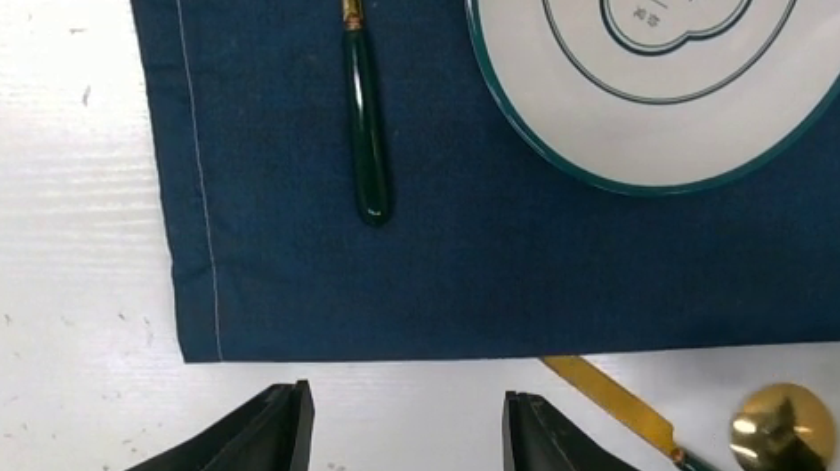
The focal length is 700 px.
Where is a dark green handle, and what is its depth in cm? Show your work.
Position in the image: (369, 159)
Endpoints: (356, 28), (376, 224)
Span in pixels = sqrt((376 - 356)^2 + (224 - 28)^2) = 197 px
Actual span ≈ 8.3 cm
Depth = focal length * actual span / span in pixels = 700 * 8.3 / 197 = 29.5 cm
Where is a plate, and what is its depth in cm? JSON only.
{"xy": [662, 36], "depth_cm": 30.3}
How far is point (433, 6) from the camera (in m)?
0.29
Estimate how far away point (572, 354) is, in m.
0.36
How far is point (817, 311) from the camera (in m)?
0.36
